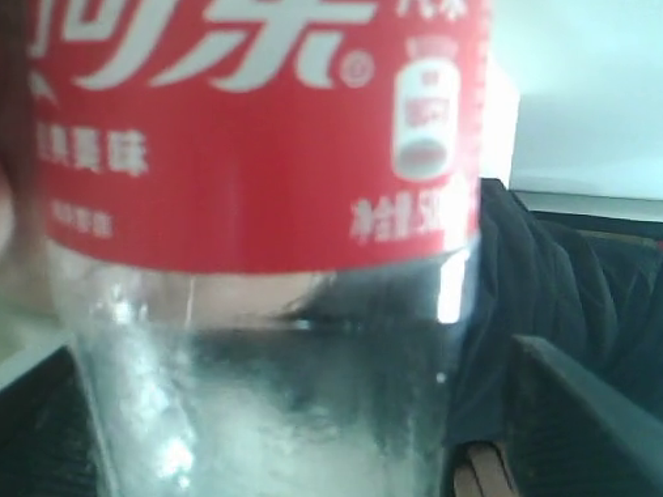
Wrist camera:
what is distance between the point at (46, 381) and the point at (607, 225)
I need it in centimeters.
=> 132.0
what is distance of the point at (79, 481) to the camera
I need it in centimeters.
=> 10.2
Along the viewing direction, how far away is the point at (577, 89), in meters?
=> 0.586
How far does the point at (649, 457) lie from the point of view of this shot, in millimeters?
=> 81
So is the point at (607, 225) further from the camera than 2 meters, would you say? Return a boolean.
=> false
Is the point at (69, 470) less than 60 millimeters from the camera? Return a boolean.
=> false
